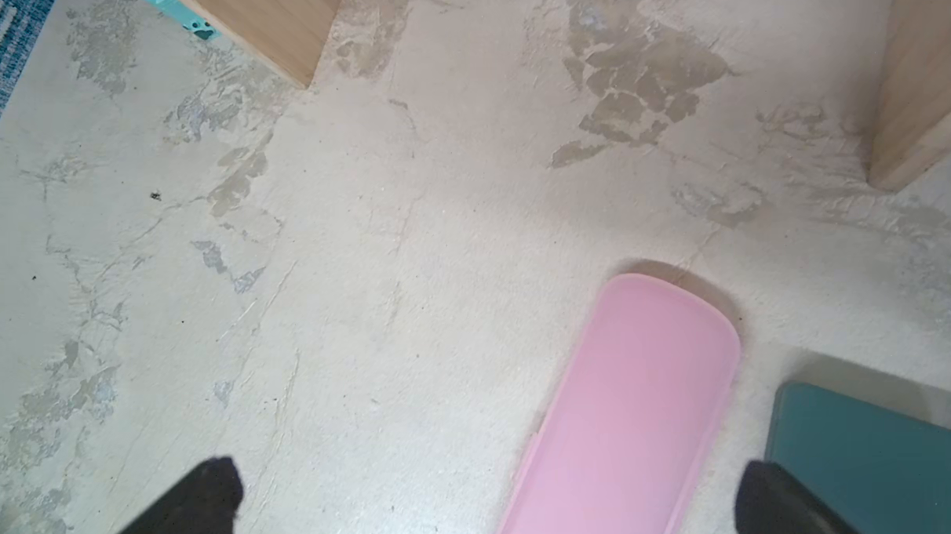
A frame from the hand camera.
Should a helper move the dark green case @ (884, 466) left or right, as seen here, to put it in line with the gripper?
left
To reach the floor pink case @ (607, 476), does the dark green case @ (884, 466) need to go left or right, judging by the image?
left
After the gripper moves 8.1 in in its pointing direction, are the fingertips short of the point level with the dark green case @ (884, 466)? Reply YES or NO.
NO
